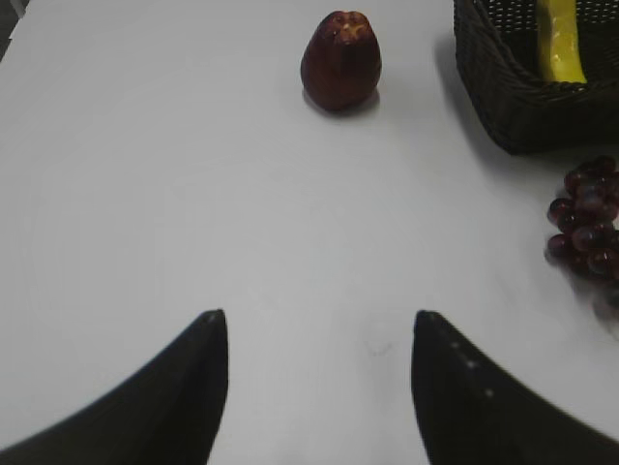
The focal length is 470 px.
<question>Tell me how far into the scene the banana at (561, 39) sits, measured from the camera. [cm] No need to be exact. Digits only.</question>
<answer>42</answer>
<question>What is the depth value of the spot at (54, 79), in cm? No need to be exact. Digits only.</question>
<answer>48</answer>
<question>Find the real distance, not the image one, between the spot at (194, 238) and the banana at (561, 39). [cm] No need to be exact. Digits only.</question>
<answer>36</answer>
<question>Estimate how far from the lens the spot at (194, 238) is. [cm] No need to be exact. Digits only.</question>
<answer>38</answer>
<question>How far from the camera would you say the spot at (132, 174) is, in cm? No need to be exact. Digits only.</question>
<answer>42</answer>
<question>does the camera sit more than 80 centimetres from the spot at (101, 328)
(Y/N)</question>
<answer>N</answer>
